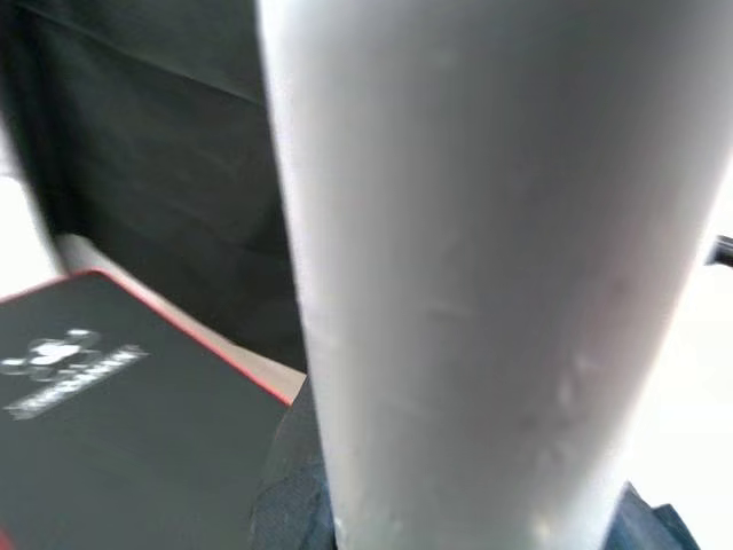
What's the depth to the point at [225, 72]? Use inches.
21.2
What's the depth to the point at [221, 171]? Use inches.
24.1
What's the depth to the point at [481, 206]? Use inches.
1.9
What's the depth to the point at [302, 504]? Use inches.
2.5
